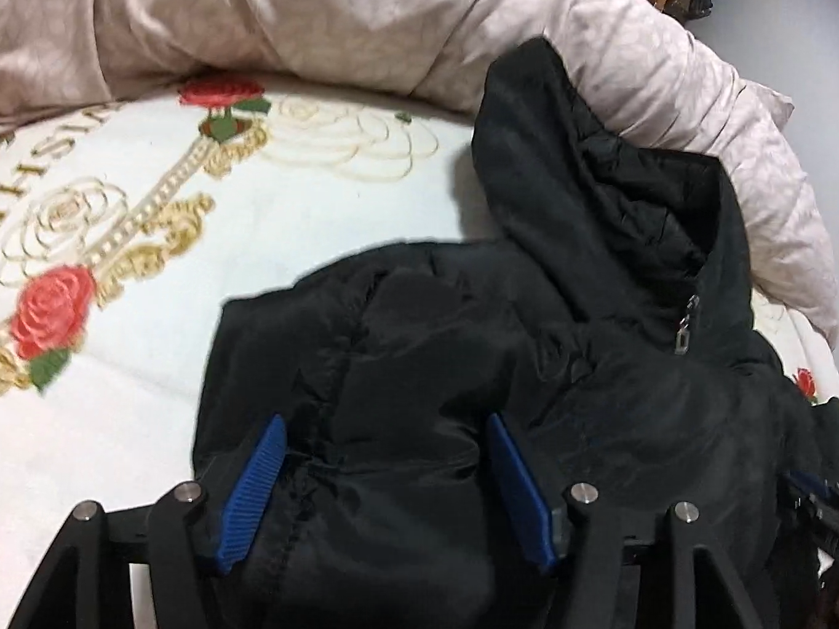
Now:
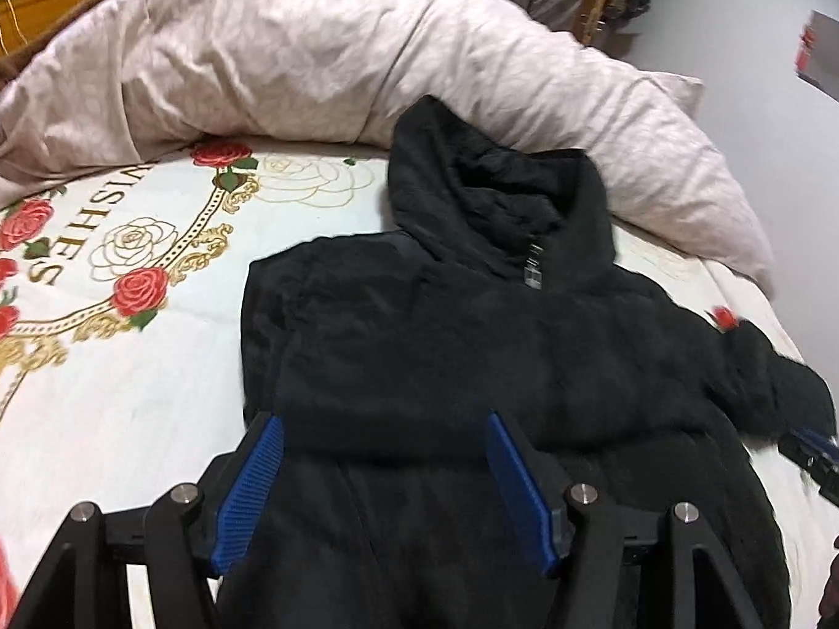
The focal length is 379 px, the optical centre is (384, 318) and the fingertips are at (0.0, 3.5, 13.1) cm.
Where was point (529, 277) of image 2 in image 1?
[681, 344]
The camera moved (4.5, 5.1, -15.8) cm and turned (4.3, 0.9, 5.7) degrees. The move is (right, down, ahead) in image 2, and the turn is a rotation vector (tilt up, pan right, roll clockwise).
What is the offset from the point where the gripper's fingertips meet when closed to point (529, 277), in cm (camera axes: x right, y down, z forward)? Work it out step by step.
Same point in image 1: (681, 344)
Lens distortion: too large to triangulate
Estimated depth: about 34.6 cm
Right of the camera: about 14.0 cm
Down from the camera: about -3.9 cm
Offset = (right, down, depth) - fingertips = (14.0, -3.9, 34.6) - (0.0, 3.5, 13.1) = (14.0, -7.4, 21.5) cm
Between the fingers? no
